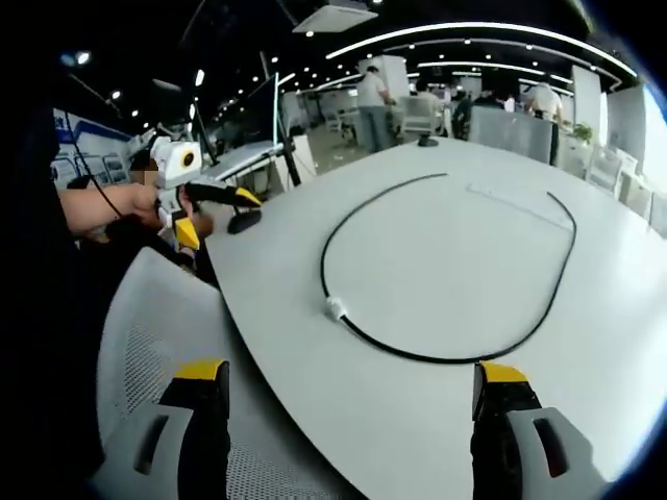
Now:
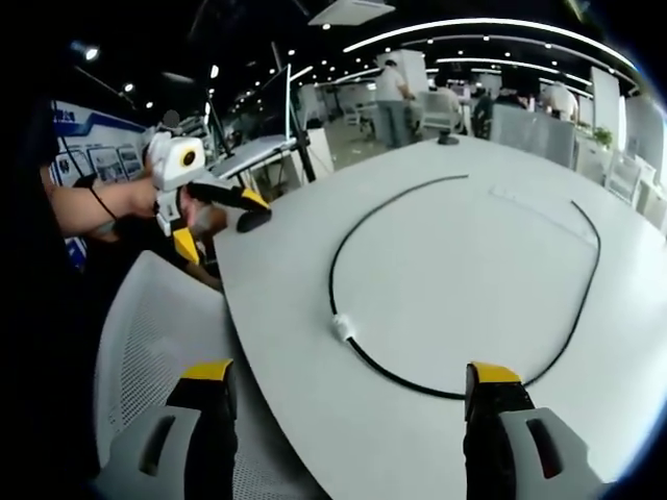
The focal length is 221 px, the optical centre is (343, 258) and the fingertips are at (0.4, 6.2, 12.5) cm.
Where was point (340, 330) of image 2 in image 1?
[333, 310]
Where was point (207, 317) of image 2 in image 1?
[205, 311]
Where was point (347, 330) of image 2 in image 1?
[340, 309]
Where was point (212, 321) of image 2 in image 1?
[209, 314]
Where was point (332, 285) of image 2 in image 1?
[324, 273]
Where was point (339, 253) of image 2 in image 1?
[327, 246]
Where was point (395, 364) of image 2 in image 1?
[387, 337]
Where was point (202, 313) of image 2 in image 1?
[199, 307]
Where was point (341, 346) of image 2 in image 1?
[335, 324]
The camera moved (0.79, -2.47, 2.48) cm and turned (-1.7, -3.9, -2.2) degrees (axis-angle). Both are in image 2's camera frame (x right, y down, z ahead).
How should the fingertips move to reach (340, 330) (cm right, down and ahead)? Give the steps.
Same point in image 1: (333, 310)
Lens distortion: small
With the camera's turn undone = (333, 310) rotated by (1.7, 3.9, 2.2) degrees = (346, 303)
Shift in y = 303 − 330 = -27 px
Pixels from centre = 303 − 258 = 45 px
Depth = (focal length × move down − pixels from centre × move ahead) ÷ shift = (221 × (-2.47) − 45 × 2.48) ÷ (-27) = (-545.87 − 111.6) ÷ (-27) = -657.47 ÷ (-27) = 24.4 cm
Right of the camera ≈ -0.3 cm
Down from the camera ≈ 8.3 cm
From the fingertips = (right, down, depth) − fingertips = (-0.3, 8.3, 24.4) − (0.4, 6.2, 12.5) = (-0.7, 2.1, 11.9) cm
Between the fingers? no
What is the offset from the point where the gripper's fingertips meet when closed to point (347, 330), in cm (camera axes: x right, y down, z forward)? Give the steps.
Same point in image 1: (340, 309)
Lens distortion: small
With the camera's turn undone = (340, 309) rotated by (1.7, 3.9, 2.2) degrees = (353, 302)
Shift in y = 302 − 330 = -28 px
Pixels from centre = 302 − 258 = 44 px
Depth = (focal length × move down − pixels from centre × move ahead) ÷ shift = (221 × (-2.47) − 44 × 2.48) ÷ (-28) = (-545.87 − 109.12) ÷ (-28) = -654.99 ÷ (-28) = 23.4 cm
Right of the camera ≈ 0.5 cm
Down from the camera ≈ 7.9 cm
From the fingertips = (right, down, depth) − fingertips = (0.5, 7.9, 23.4) − (0.4, 6.2, 12.5) = (0.1, 1.7, 10.9) cm
Between the fingers? no
